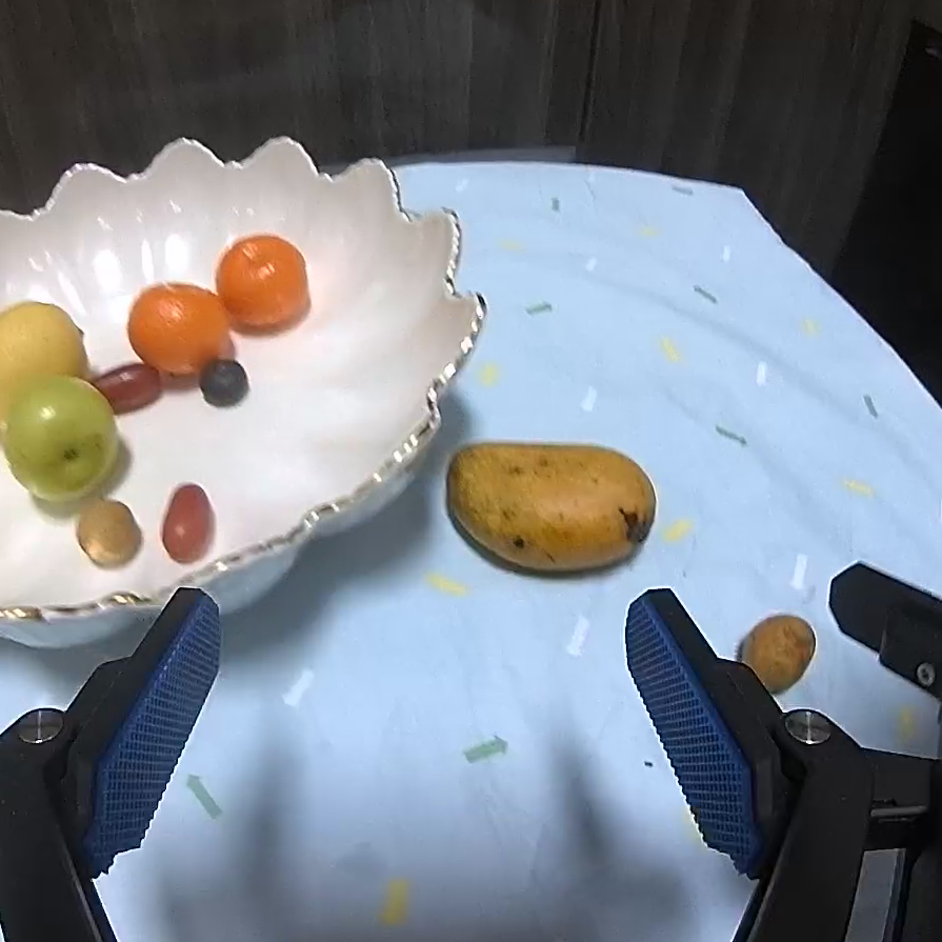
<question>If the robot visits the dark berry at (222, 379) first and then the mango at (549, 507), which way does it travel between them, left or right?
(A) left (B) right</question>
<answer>B</answer>
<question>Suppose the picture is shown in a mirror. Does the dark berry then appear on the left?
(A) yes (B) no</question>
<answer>B</answer>
